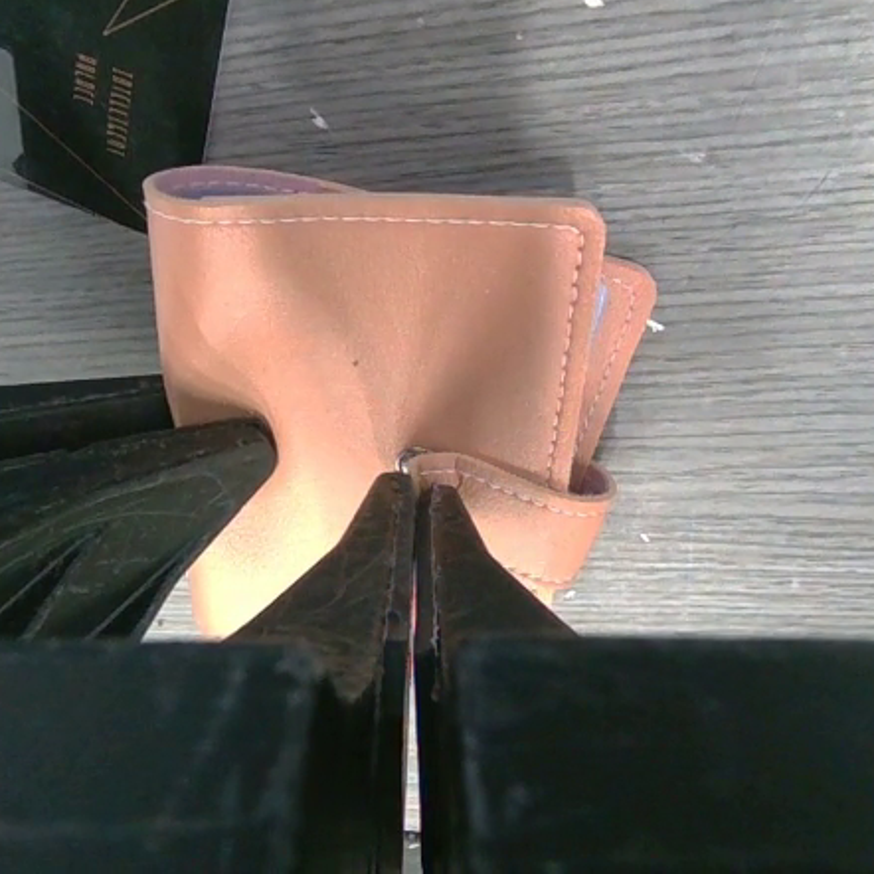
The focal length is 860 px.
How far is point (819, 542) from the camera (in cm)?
17.0
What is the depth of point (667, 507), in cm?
17.1
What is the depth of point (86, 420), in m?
0.141
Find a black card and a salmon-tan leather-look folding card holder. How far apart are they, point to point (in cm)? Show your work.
Black card: at (60, 18), depth ≈ 13.3 cm
Salmon-tan leather-look folding card holder: at (414, 325), depth ≈ 13.7 cm
Difference across the image ≈ 7.3 cm
Depth difference = 13.7 - 13.3 = 0.4 cm
Distance = √(difference across the image² + depth difference²) = √(7.3² + 0.4²) = 7.3 cm
